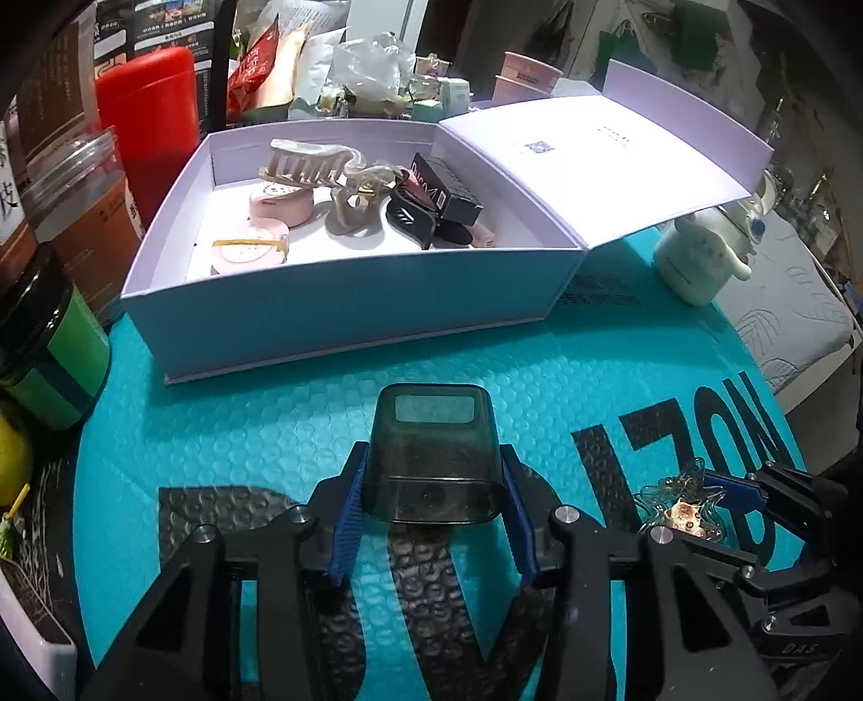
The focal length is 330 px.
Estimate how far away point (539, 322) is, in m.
0.203
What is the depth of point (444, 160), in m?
0.272
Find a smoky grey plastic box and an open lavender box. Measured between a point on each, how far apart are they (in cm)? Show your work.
Smoky grey plastic box: pixel (434, 459), depth: about 9.7 cm
Open lavender box: pixel (345, 313), depth: about 13.8 cm
Offset across the image: about 6.3 cm
Depth offset = 13.8 - 9.7 = 4.1 cm
Total distance = sqrt(offset across the image^2 + depth offset^2) = sqrt(6.3^2 + 4.1^2) = 7.5 cm
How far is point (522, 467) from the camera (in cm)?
10.1
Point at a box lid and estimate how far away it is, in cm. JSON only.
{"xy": [603, 161], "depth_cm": 19.2}
